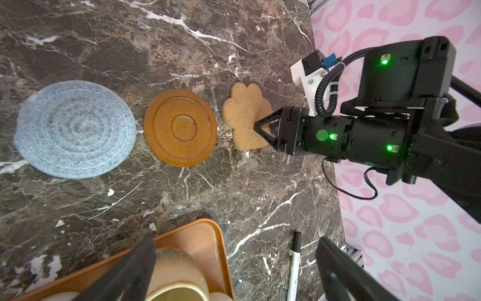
What left/right and up/down correction puts the brown disc coaster at 179,127 dead ahead of the jaws? Use cm. Format: JSON Positive means left and up.
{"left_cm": 7.9, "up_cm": 0.2}

Current distance from fingertips to the light blue crocheted coaster at 75,128? Use cm. Format: JSON
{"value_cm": 21.9}

How far should the end effector advance along its axis to be level with the brown disc coaster at 179,127? Use cm. Format: JSON
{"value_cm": 18.2}

